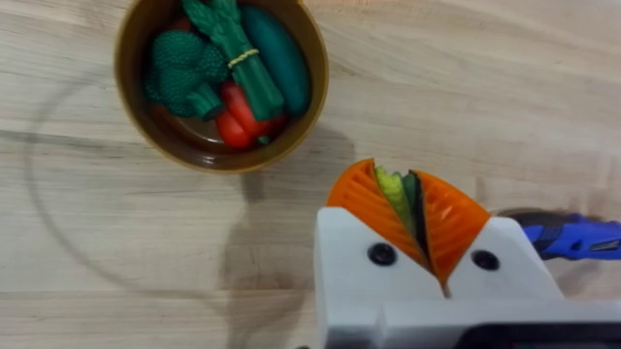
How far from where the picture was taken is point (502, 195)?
42.9 cm

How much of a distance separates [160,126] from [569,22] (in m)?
0.488

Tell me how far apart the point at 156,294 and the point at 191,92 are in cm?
19.6

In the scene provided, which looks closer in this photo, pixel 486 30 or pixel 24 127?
pixel 24 127

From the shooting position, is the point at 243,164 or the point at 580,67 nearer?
the point at 243,164

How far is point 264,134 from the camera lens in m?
0.290

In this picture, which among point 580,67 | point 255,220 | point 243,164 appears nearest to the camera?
point 243,164

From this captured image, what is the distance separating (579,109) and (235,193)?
1.453 feet

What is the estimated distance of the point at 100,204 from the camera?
31.5 cm

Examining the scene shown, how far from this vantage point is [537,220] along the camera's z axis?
1.361 ft

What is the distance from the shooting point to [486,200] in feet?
1.394

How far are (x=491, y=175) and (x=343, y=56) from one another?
229mm

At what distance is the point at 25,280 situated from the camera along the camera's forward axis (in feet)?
1.000

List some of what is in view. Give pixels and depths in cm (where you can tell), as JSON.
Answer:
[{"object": "thin yellow-green vegetable", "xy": [394, 194]}, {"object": "wooden desk", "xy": [466, 87], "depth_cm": 40.4}, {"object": "round orange bucket", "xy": [131, 92], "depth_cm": 24.4}]

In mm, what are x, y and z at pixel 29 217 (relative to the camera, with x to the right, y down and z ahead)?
(-237, 34, 301)

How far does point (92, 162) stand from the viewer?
12.21 inches

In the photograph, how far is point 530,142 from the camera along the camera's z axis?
434 millimetres

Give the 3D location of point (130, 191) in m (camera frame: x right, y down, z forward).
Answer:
(-0.161, 0.012, 0.320)
